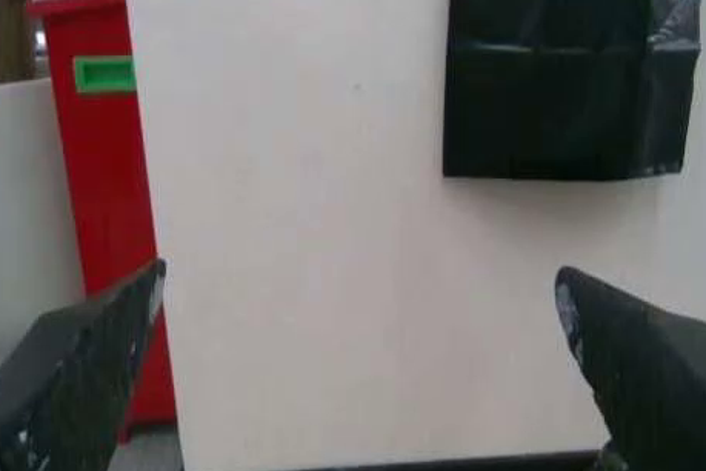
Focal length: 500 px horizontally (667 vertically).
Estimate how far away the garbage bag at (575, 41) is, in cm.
60.6
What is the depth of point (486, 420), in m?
0.796
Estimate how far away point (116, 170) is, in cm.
79.5
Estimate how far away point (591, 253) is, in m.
0.712
